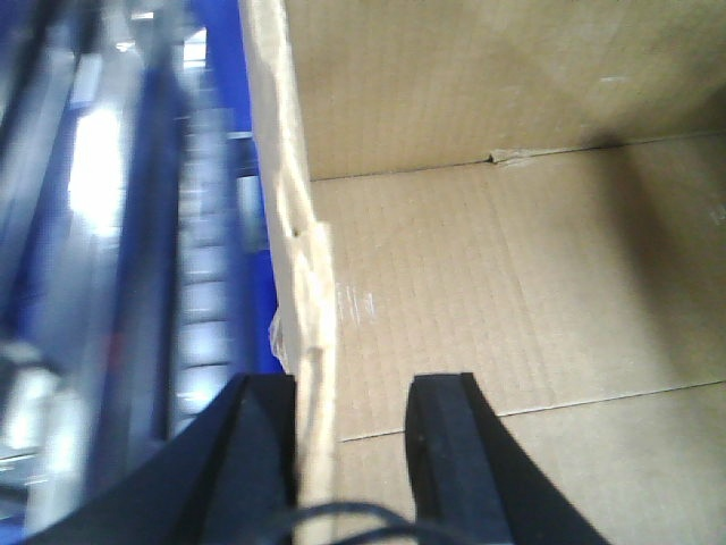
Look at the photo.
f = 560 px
Depth of the point at x=226, y=107 from the viewer?
1. 85.3cm
2. 49.7cm
-> 2
Seen from the camera, which is farther off, the point at x=563, y=379 or the point at x=191, y=436?
1. the point at x=563, y=379
2. the point at x=191, y=436
-> 1
How far does the camera sit from the point at x=555, y=519?
1. 7.0cm
2. 22.4cm
3. 12.5cm
-> 1
What's the camera's distance to the point at x=267, y=85?
1. 26.3cm
2. 12.8cm
-> 2
Please tell me the depth of the point at x=455, y=338 as seen from the camera.
1. 31.2cm
2. 48.4cm
-> 1
the camera and the point at x=531, y=266 less than 77cm apart?
1. No
2. Yes
-> 2
